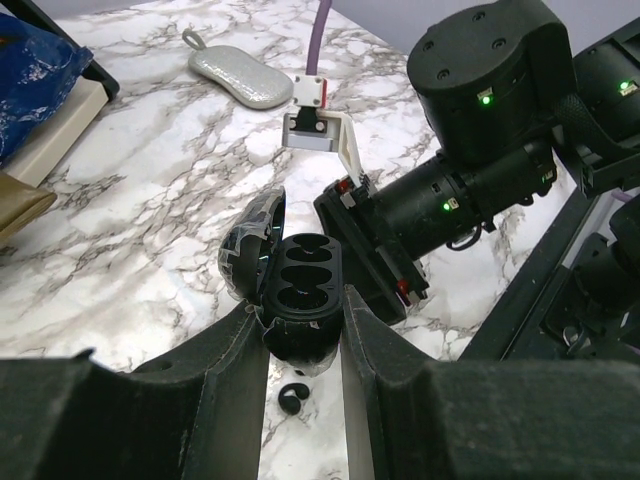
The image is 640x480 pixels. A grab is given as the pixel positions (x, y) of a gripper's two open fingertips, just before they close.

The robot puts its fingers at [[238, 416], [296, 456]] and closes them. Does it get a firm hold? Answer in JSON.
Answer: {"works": false, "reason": "misses"}

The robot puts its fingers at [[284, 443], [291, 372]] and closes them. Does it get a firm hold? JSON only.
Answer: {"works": true}

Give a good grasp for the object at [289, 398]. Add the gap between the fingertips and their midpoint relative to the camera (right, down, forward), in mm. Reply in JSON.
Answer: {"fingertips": [[265, 392], [310, 419]], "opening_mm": 41, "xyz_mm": [-28, 129, 313]}

